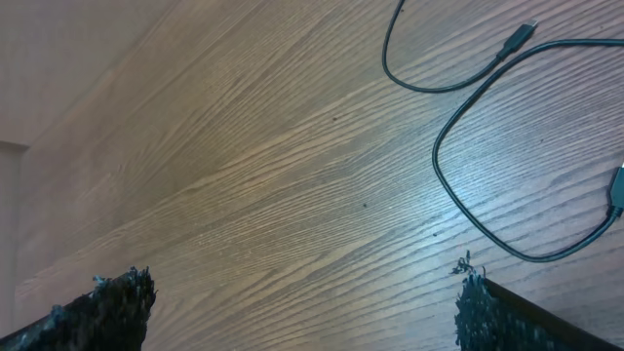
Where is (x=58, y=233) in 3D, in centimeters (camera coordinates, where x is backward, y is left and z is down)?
(-72.1, 57.9, 13.7)

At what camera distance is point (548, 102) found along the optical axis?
0.267 m

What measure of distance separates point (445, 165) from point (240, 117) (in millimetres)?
290

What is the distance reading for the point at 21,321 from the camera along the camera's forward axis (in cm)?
74.8

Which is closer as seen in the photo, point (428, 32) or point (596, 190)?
point (596, 190)

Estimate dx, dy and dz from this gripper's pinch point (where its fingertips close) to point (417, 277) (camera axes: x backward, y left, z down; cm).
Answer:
(-20.6, -10.4, 6.4)

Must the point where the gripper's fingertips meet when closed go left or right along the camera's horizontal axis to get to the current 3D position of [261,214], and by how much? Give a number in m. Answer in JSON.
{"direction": "left", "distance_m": 0.061}

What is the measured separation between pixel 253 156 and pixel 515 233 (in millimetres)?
313

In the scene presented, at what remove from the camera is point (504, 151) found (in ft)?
0.914

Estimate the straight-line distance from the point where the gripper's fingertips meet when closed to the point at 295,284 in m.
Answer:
0.292

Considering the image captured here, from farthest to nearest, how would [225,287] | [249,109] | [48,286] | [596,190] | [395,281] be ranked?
[48,286] > [249,109] > [225,287] > [395,281] > [596,190]

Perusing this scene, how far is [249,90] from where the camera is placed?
18.17 inches

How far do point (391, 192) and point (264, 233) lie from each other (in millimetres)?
172

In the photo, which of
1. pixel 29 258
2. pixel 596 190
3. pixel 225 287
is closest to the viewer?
pixel 596 190

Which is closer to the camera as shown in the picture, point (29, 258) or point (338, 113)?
point (338, 113)

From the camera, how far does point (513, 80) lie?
283 mm

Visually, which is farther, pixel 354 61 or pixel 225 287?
pixel 225 287

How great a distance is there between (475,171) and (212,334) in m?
0.386

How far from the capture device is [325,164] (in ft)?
1.226

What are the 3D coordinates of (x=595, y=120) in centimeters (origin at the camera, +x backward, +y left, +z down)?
(-24.9, -22.7, -4.3)

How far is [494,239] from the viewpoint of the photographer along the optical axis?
0.889ft

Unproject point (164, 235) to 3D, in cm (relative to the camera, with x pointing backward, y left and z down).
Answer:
(-51.3, 23.6, 10.0)

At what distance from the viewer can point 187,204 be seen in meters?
0.494

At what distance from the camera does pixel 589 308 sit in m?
0.235

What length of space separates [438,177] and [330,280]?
15.9 centimetres

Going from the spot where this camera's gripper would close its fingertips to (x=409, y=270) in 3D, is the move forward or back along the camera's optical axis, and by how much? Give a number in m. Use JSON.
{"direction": "forward", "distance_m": 0.211}

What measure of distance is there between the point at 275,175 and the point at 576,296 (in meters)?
0.315
